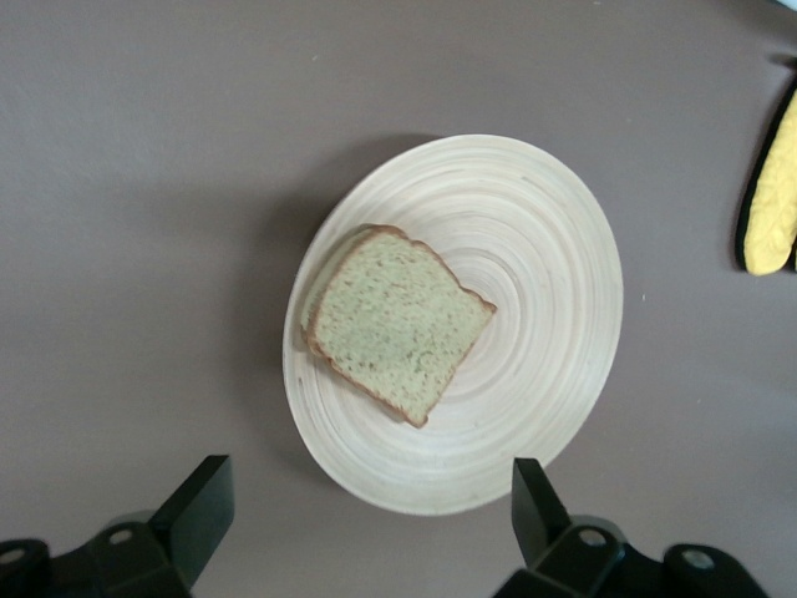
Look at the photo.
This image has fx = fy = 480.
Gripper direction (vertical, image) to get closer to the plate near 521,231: up.
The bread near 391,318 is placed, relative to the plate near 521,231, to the left in this shot.
